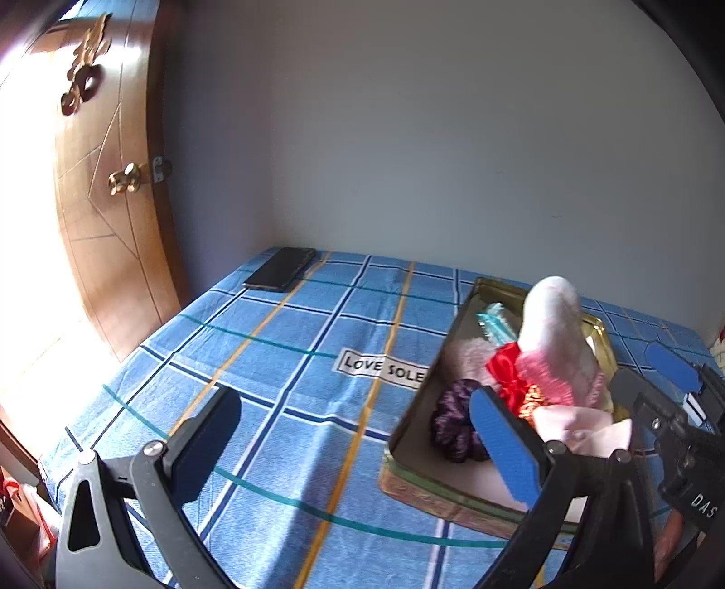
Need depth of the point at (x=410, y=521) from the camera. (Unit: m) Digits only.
0.144
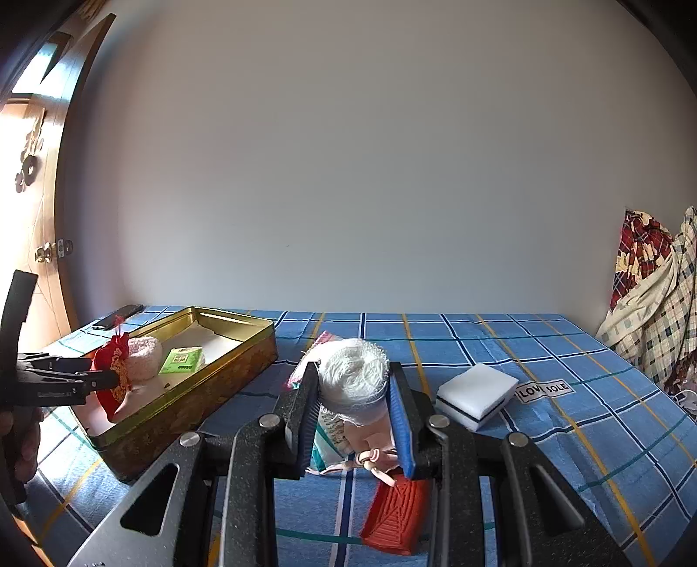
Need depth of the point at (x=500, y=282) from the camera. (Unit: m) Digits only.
0.498
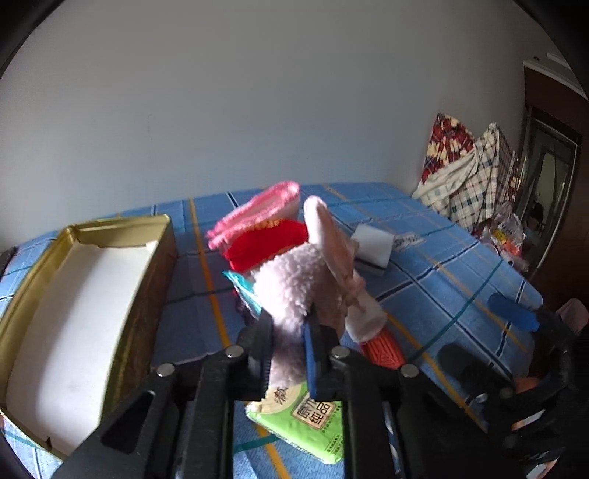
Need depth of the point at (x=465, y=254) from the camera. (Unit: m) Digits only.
0.333
